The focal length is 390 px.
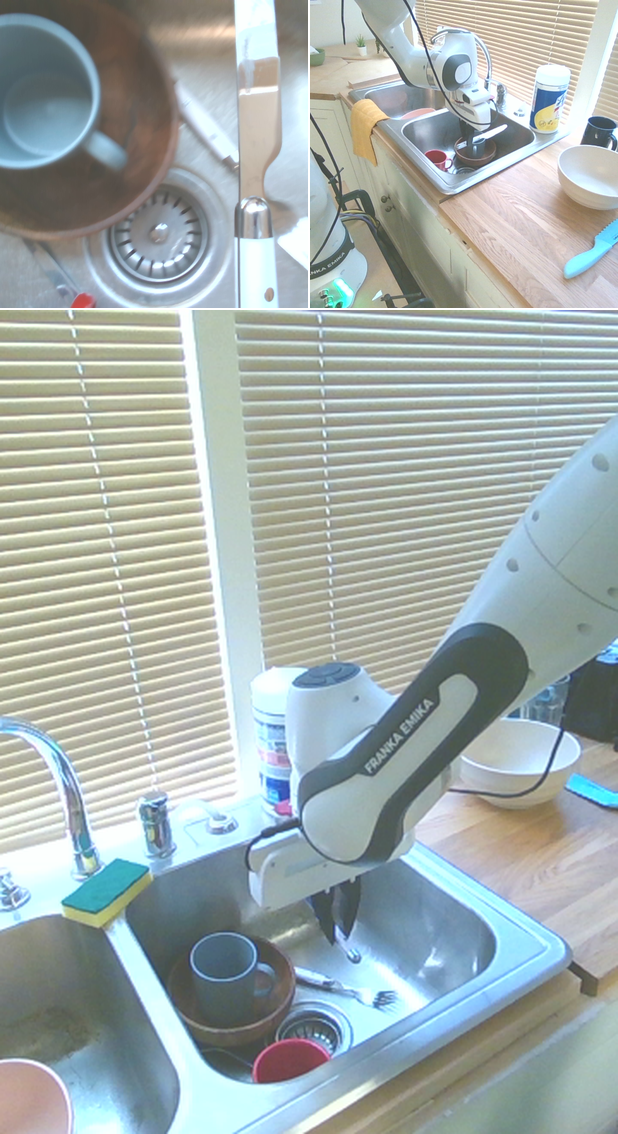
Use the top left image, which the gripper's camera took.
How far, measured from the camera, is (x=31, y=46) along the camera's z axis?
271 millimetres

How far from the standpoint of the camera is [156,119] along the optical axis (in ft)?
1.008

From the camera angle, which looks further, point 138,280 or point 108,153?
point 138,280

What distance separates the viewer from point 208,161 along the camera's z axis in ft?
1.058

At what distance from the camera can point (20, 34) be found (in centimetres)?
25.7

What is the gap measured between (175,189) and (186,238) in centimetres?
4.1

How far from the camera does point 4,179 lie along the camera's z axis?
304mm

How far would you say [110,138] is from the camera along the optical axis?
32.1 centimetres

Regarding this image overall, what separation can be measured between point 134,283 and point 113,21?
0.204 meters

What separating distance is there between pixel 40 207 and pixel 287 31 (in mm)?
249

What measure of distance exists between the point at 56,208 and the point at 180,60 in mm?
157

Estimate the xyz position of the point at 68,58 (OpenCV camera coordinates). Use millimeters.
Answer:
(-58, -65, 268)

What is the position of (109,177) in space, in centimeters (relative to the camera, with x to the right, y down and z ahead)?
(-3.6, 1.9, 31.3)

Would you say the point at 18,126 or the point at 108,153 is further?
the point at 18,126

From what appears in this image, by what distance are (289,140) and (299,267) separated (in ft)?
0.342

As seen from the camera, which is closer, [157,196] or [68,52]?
[68,52]

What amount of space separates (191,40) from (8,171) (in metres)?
0.183

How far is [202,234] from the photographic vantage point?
319 millimetres

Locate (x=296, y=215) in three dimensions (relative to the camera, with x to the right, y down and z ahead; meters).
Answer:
(0.117, 0.051, 0.317)

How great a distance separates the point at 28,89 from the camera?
1.005 feet

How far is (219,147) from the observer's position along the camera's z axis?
0.318 m
